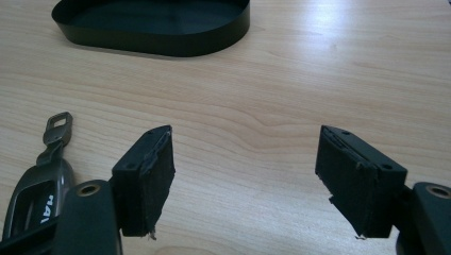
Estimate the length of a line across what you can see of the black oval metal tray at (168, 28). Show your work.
Physical span: about 25.8 cm
Edges: (60, 28), (248, 28)
Span in pixels = 248 - 60 = 188 px
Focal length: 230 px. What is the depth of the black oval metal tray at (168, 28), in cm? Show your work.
Depth = focal length * physical span / span in pixels = 230 * 25.8 / 188 = 31.6 cm
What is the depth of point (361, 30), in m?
0.285
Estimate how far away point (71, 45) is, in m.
0.328
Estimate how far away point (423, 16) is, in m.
0.291
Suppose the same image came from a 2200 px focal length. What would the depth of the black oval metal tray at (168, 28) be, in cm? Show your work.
Depth = focal length * physical span / span in pixels = 2200 * 25.8 / 188 = 301.9 cm
